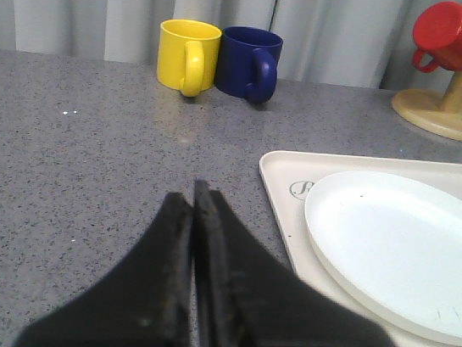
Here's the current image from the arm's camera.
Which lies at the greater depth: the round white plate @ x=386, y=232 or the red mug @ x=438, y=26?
red mug
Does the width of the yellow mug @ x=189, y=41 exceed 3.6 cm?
yes
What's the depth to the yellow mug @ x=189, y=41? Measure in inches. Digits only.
22.0
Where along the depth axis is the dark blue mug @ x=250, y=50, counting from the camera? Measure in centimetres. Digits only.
56.4
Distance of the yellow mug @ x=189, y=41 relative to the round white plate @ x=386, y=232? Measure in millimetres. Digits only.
328
